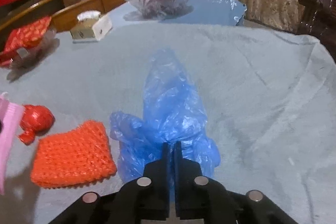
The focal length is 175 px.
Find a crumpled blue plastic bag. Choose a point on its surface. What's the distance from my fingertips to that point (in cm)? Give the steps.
Where the fingertips would meet: pixel (172, 150), depth ~ 12.9 cm
Crumpled blue plastic bag: pixel (171, 102), depth ~ 13.0 cm
Forward = object depth - fingertip depth = 13.0 - 12.9 = 0.1 cm
Right of the fingertips ~ -0.1 cm
Down from the fingertips ~ -3.6 cm
Straight-line distance = sqrt(forward**2 + right**2 + down**2) = sqrt(0.1**2 + (-0.1)**2 + (-3.6)**2) = 3.6 cm
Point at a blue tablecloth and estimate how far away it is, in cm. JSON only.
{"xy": [270, 93], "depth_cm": 23.2}
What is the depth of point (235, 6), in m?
0.78
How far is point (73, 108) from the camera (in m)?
0.27
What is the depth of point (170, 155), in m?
0.10
